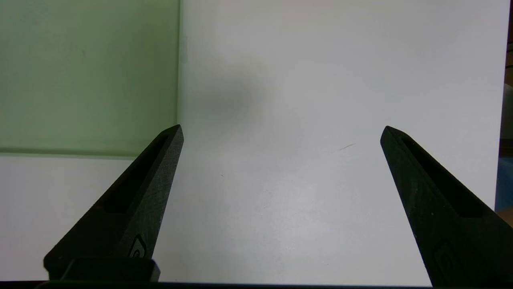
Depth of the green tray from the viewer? 29 cm
